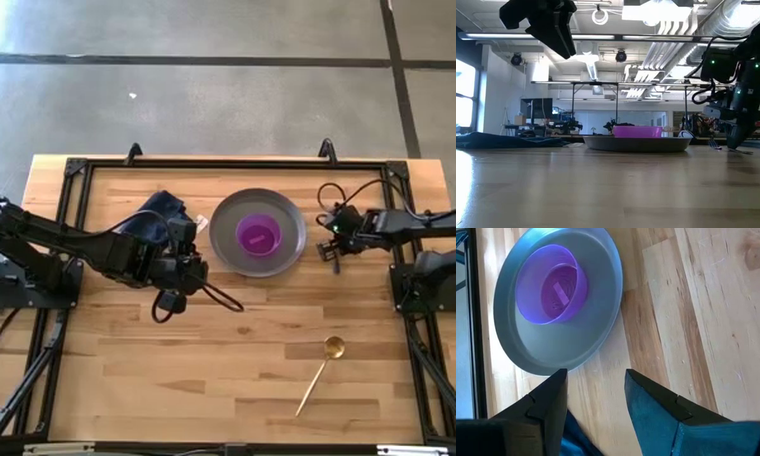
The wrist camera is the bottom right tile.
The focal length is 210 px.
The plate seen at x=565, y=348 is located 22.5 cm from the end effector's fingertips.
